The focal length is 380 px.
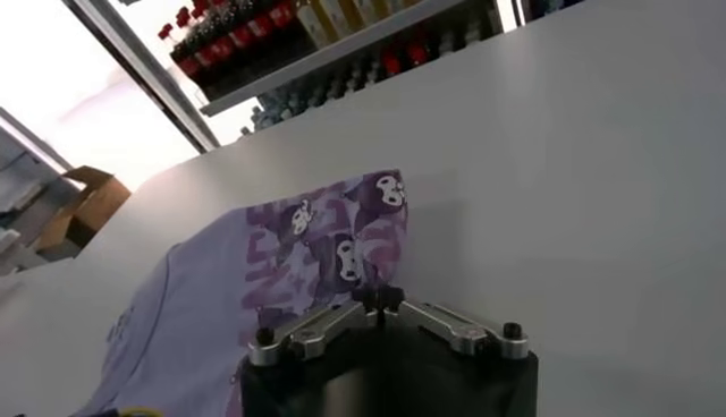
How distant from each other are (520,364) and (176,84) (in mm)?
2252

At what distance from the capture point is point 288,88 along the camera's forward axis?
4.339ft

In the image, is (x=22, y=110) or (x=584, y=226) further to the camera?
(x=22, y=110)

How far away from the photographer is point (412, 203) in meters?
0.297

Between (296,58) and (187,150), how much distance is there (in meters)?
1.622

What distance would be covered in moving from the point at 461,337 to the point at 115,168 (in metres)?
3.026

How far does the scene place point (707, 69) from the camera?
24.8cm

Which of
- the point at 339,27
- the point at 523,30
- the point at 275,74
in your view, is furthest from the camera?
the point at 275,74

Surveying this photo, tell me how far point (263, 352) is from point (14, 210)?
10.801 ft

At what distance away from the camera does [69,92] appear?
2.161 meters

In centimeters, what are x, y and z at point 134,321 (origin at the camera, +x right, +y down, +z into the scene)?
(-19.5, 9.1, 31.3)

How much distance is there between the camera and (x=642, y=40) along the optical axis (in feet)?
0.979

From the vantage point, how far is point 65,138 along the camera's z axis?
2.440m

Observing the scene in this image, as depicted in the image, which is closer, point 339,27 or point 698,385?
point 698,385

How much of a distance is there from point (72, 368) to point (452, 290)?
38.6cm

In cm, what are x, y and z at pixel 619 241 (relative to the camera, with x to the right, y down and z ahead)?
(13.4, 1.5, 19.8)

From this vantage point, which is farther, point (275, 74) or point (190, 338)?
point (275, 74)

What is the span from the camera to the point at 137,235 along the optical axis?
0.522m

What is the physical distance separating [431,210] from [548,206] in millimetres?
81

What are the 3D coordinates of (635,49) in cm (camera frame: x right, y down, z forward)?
(21.2, -13.0, 29.5)

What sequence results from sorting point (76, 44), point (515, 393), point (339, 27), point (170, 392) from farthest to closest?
point (76, 44) → point (339, 27) → point (170, 392) → point (515, 393)

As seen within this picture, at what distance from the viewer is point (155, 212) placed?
0.545 m

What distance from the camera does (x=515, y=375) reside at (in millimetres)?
141
